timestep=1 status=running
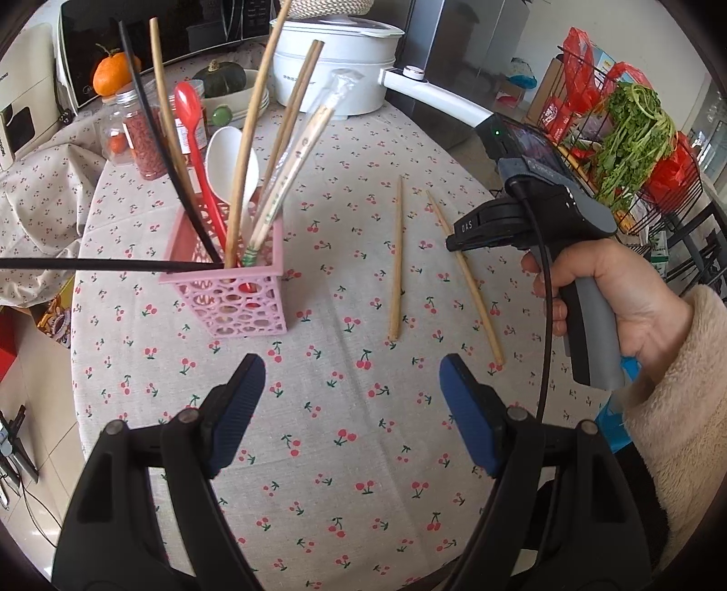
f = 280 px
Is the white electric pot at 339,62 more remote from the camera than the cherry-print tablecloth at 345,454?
Yes.
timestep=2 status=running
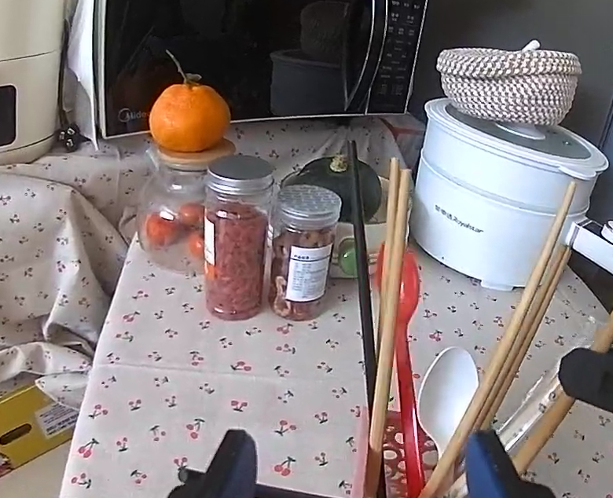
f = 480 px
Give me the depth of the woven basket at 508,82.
The scene depth at the woven basket at 508,82 is 18.7 in.
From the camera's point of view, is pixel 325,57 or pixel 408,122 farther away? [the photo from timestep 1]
Comparing how far pixel 408,122 and pixel 325,57 are from the camera, the farther is pixel 408,122.
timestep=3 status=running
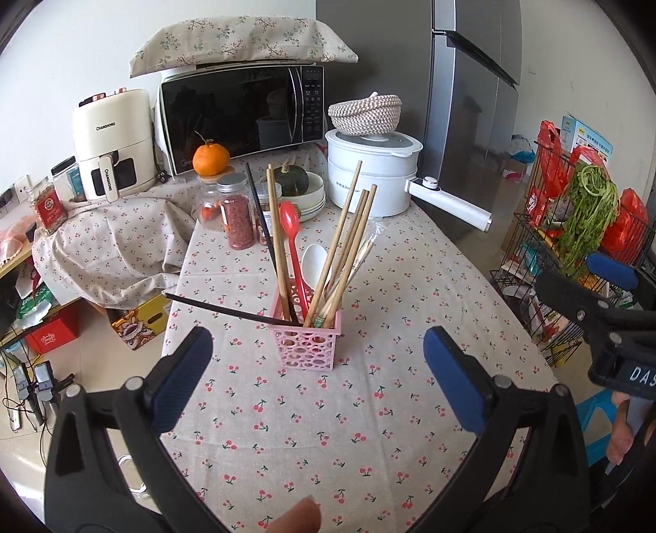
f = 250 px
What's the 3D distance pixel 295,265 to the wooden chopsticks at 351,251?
Taking depth into account, pixel 295,265 and the wooden chopsticks at 351,251 are 2.6 in apart.
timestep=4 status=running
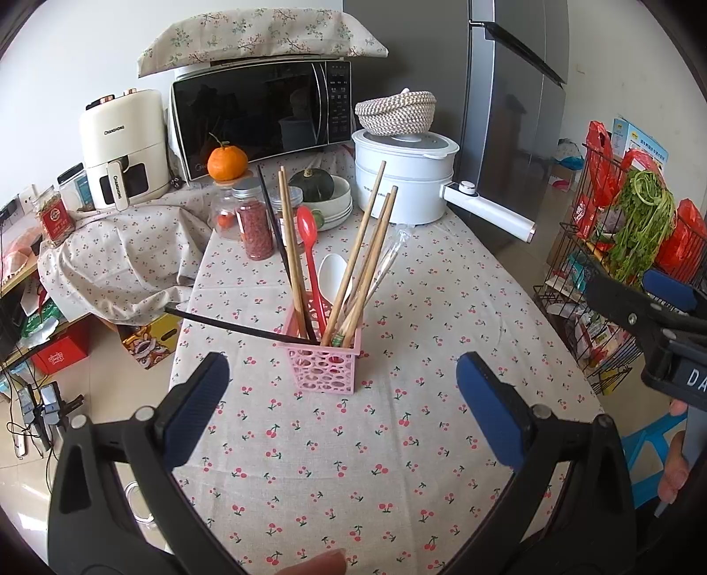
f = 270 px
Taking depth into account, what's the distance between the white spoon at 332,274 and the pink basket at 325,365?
The 3D distance between the white spoon at 332,274 and the pink basket at 325,365 comes to 3.6 in.
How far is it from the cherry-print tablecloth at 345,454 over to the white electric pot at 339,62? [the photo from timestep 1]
As the crow flies, the cherry-print tablecloth at 345,454 to the white electric pot at 339,62 is 19.0 in.
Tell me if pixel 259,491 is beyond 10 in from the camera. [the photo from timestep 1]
No.
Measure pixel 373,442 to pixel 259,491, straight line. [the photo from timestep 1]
The actual distance between pixel 373,442 and pixel 259,491 is close to 3.8 in.
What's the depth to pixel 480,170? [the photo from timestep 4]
From the lens, pixel 480,170 is about 22.8 in away.
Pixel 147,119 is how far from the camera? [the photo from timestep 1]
The picture puts pixel 147,119 at a depth of 4.4 in.
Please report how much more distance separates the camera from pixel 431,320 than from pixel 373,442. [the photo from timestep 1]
Measured from the camera, pixel 431,320 sits behind pixel 373,442 by 2.5 in.
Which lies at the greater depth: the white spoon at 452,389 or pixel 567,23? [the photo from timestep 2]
Of the white spoon at 452,389 and pixel 567,23, the one farther from the camera is pixel 567,23.
